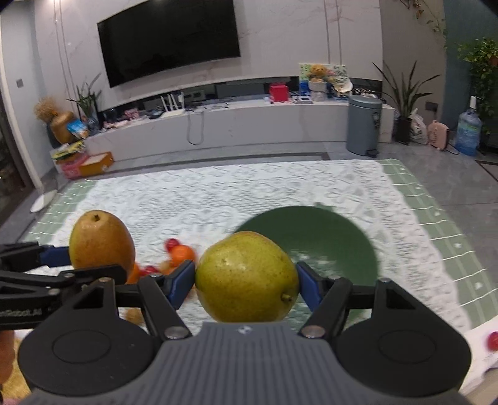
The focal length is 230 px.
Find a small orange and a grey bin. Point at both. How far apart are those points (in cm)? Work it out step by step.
Small orange: at (182, 252), depth ≈ 35.9 cm
Grey bin: at (365, 110), depth ≈ 130.1 cm
Offset across the image ≈ 115.6 cm
Depth offset = 130.1 − 35.9 = 94.2 cm
Distance = √(offset across the image² + depth offset²) = √(115.6² + 94.2²) = 149.1 cm
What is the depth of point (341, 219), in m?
0.310
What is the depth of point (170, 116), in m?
1.707
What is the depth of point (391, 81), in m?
1.473
